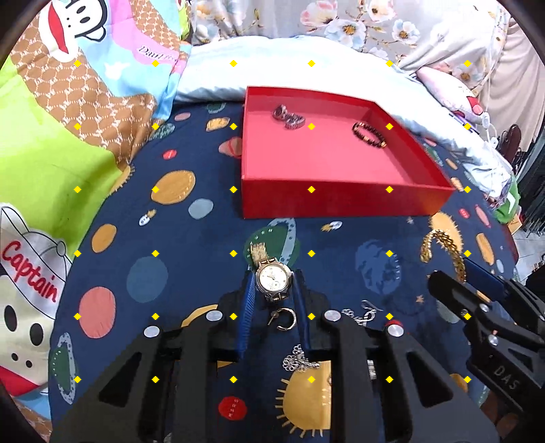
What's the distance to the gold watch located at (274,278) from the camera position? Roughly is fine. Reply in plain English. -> The camera is 117 mm from the gold watch located at (274,278).
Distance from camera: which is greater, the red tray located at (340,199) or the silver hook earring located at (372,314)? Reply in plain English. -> The farther one is the red tray.
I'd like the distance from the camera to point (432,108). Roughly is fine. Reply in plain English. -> Roughly 507 mm.
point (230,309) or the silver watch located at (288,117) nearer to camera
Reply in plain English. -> Point (230,309) is closer to the camera.
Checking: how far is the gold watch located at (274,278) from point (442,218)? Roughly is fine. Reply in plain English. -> Straight line: 252 mm.
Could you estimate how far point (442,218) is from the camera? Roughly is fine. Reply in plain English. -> It's roughly 215 mm from the lens.
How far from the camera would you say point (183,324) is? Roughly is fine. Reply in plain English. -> 129 mm.
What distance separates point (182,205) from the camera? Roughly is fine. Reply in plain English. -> Roughly 193 mm.
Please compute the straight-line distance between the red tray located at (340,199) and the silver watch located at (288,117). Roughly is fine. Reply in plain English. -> My estimate is 192 mm.
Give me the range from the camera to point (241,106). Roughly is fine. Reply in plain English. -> About 336 mm from the camera.
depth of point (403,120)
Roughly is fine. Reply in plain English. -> Depth: 346 mm.
